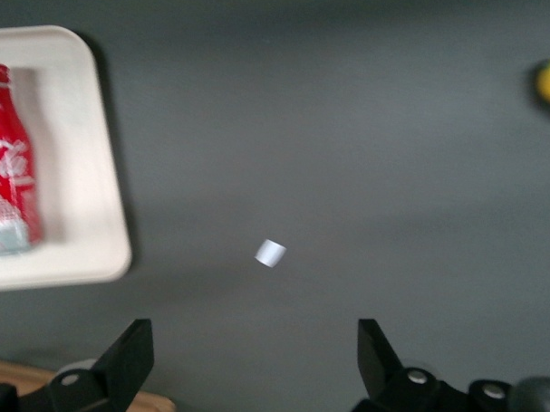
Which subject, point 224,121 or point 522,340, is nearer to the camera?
point 224,121

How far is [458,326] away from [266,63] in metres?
0.388

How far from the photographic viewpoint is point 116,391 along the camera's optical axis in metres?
0.108

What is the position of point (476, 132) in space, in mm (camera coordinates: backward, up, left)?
(-380, 80, -220)

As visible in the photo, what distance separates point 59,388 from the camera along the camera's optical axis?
0.297 feet

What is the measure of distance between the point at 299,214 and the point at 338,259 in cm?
7.3

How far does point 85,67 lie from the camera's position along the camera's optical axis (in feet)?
1.151

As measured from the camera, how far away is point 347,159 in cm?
38.7

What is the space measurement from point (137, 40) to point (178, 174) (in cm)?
14.1

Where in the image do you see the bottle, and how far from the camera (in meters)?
(4,169), 0.324 meters

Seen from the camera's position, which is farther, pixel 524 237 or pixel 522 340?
pixel 522 340

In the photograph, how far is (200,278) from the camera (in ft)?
1.327

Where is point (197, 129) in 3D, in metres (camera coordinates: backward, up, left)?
(-0.372, 0.082, 0.083)

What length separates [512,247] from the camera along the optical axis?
41.2cm

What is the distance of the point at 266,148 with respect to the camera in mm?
379

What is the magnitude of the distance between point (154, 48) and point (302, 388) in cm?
43.2

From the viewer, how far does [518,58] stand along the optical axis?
364mm

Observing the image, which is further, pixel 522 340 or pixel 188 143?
pixel 522 340
